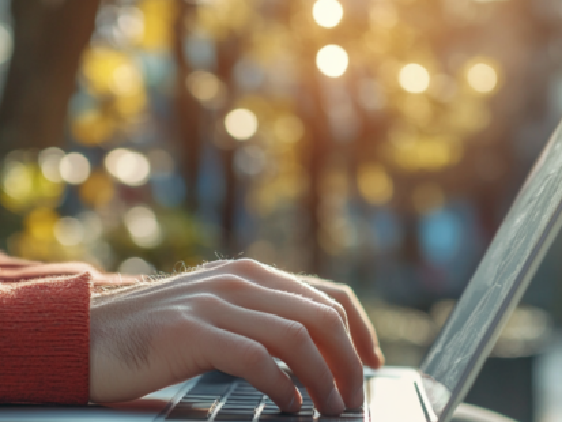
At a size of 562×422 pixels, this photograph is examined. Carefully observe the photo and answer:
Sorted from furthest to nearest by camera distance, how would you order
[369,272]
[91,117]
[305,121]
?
1. [369,272]
2. [305,121]
3. [91,117]

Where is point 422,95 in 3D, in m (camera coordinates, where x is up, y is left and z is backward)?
(1.61, -1.97, -13.38)

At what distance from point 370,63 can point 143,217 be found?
505 centimetres

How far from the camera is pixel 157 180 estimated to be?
63.6ft

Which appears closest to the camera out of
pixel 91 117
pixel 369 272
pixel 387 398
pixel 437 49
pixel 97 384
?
pixel 97 384

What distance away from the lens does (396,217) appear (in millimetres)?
29962

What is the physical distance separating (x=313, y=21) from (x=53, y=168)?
6.18 meters

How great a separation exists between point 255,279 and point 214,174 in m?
15.1

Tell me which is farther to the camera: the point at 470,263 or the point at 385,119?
the point at 470,263

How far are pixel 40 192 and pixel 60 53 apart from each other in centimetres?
86

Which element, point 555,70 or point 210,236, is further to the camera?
point 555,70

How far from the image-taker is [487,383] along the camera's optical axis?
430cm

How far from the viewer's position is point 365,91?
13.9 meters

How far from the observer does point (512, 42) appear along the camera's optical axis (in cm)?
2131

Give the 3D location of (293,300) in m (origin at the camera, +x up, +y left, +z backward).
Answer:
(-0.10, -0.01, -1.01)

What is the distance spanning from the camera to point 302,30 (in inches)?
464

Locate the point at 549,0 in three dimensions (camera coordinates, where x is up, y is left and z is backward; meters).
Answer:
(4.66, -5.92, -21.40)

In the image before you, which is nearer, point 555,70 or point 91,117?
point 91,117

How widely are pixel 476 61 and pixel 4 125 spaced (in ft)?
28.4

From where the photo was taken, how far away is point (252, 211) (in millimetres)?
18488

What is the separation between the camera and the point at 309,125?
1239 centimetres

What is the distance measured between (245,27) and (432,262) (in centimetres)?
2137

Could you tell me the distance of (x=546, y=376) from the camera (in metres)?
14.0
